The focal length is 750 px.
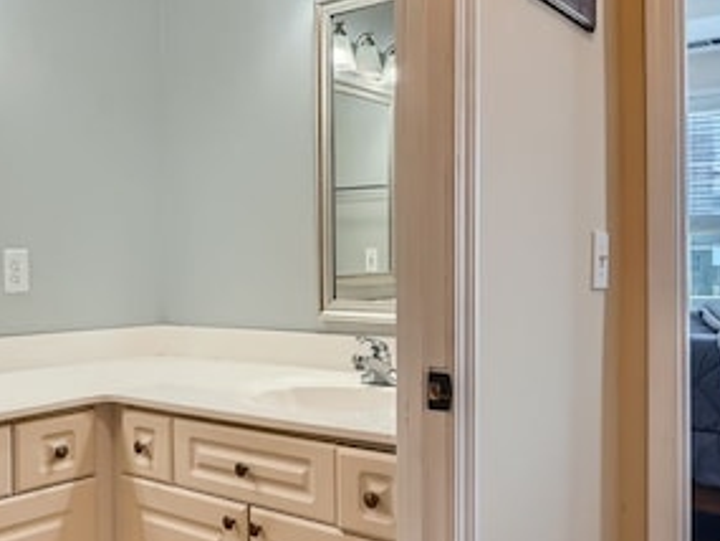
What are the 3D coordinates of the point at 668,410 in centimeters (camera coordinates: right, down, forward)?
(68, 31, 161)

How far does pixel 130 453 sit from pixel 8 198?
91 cm

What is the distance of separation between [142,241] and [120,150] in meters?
0.31

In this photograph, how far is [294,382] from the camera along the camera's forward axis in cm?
204

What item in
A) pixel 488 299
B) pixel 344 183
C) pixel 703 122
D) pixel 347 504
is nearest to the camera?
pixel 488 299

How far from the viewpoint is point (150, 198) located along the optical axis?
268 cm

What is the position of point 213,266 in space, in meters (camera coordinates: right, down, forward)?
(-0.47, -0.01, 2.55)

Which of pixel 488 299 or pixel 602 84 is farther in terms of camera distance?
pixel 602 84

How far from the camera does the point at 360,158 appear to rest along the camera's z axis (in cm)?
222

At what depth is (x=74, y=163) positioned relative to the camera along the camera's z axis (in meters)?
2.48

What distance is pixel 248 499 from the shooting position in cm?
165

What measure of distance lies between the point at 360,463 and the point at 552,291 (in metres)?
0.50

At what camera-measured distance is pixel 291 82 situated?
2.33 m

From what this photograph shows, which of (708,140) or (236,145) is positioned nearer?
(236,145)

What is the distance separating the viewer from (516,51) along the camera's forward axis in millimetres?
1278

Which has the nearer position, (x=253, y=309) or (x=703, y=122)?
(x=253, y=309)

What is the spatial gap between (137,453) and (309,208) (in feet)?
2.73

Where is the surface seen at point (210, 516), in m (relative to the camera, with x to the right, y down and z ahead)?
(-0.32, 0.54, 1.73)

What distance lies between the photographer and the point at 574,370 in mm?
1473

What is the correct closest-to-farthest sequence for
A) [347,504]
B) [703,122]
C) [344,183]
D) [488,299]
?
[488,299] < [347,504] < [344,183] < [703,122]

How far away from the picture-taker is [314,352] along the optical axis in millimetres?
2251

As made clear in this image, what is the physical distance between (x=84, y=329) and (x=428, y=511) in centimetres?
166

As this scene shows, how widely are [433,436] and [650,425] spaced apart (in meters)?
0.72
